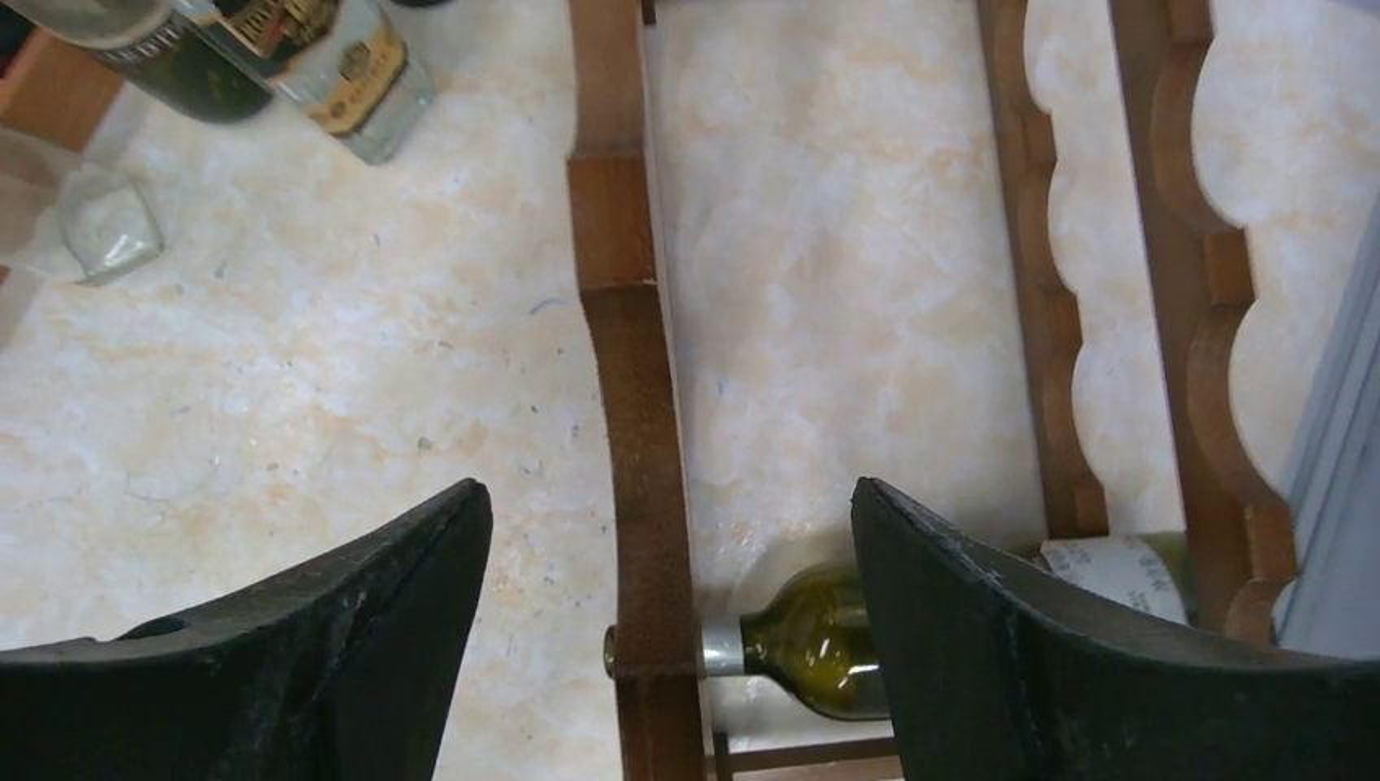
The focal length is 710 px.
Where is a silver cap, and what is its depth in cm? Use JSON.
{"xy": [721, 633], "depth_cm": 33.9}
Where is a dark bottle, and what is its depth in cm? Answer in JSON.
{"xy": [131, 33], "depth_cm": 31.4}
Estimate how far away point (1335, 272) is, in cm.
39.8
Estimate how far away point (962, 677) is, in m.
0.093
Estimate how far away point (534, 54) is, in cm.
40.6
